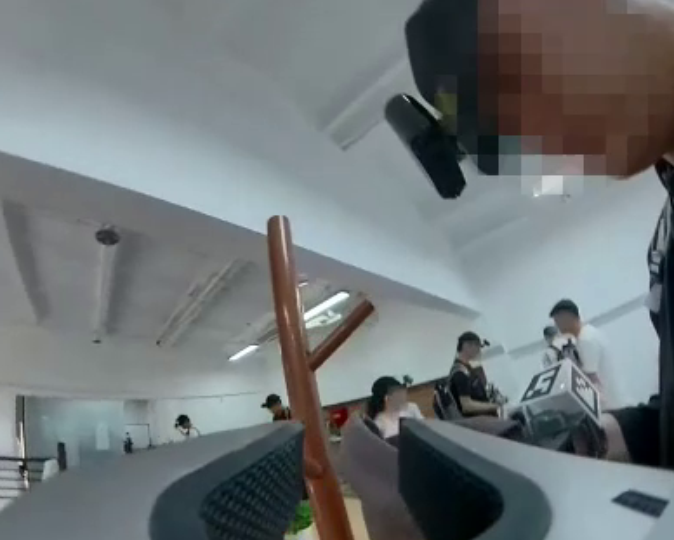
**Which one is closer to the lens, the point at <158, 120> or the point at <301, 58>, in this image?**
The point at <158, 120>.

**How far into the scene is the point at <271, 198>, counting from the camera (cm)? A rough figure will do. Spell it out.**
One hundred twenty-four centimetres.

**Estimate, in the real 3D scene, the distance from the point at <171, 384> to the point at <143, 184>. (in cm) A rough figure will do. Spell it out.**
Six hundred twenty-six centimetres.

**Depth reading at the point at <584, 302> (cm)? A rough figure will do. Spell it out.**
Two hundred sixty-two centimetres.

**Give me the depth of the point at <143, 184>. (in cm) A rough figure will do. Spell it out.**
Seventy-six centimetres.

